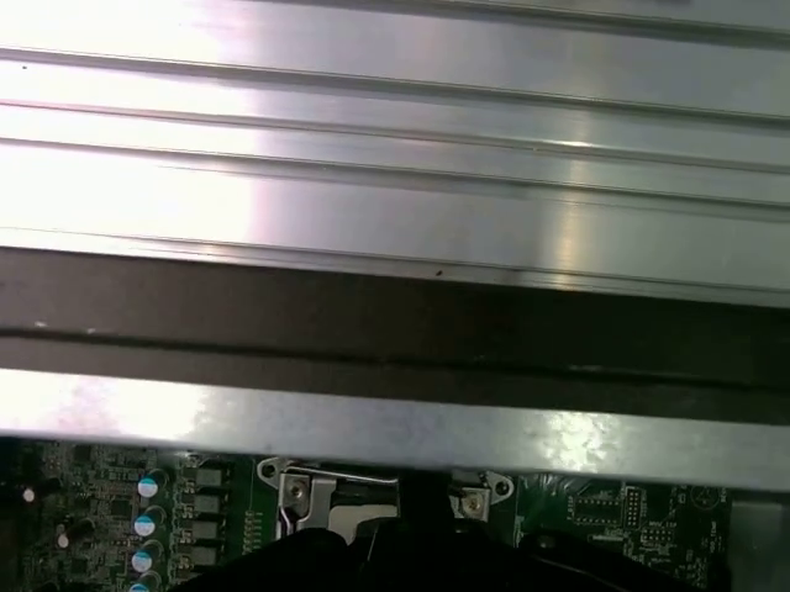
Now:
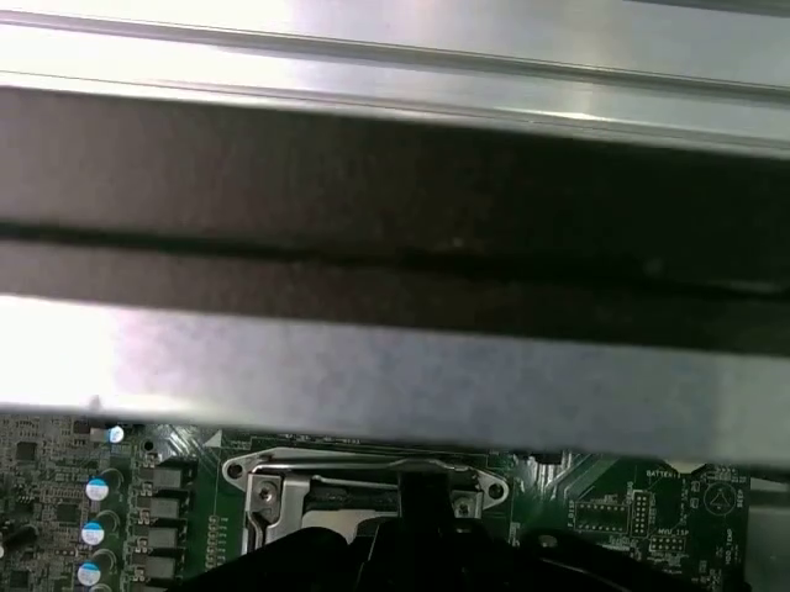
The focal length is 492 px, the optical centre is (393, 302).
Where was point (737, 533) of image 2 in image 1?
[720, 525]
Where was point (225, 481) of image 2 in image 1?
[259, 480]
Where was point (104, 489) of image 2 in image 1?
[154, 487]
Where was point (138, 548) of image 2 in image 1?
[183, 539]
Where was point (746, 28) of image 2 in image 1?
[730, 66]
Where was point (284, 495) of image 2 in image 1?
[313, 492]
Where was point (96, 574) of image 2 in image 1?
[148, 561]
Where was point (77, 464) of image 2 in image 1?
[127, 465]
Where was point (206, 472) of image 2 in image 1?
[243, 472]
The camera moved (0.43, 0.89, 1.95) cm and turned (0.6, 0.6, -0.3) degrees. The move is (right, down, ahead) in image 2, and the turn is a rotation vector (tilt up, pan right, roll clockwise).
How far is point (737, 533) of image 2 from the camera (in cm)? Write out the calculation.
Same point in image 1: (720, 525)
Lens distortion: small
With the camera's turn undone = (720, 525) rotated by (-0.6, -0.6, 0.3) degrees = (713, 531)
Shift in x = 713 - 737 = -24 px
Pixels from centre = 713 - 393 = 320 px
Depth = (focal length * move right - pixels from centre * move ahead) / shift = (492 * 0.43 - 320 * 1.95) / (-24) = (211.56 - 624) / (-24) = -412.44 / (-24) = 17.2 cm
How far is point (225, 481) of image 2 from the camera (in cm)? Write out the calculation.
Same point in image 1: (259, 480)
Lens distortion: small
With the camera's turn undone = (259, 480) rotated by (-0.6, -0.6, 0.3) degrees = (252, 486)
Shift in x = 252 - 225 = 27 px
Pixels from centre = 252 - 393 = -141 px
Depth = (focal length * move right - pixels from centre * move ahead) / shift = (492 * 0.43 - (-141) * 1.95) / 27 = (211.56 - (-274.95)) / 27 = 486.51 / 27 = 18.0 cm
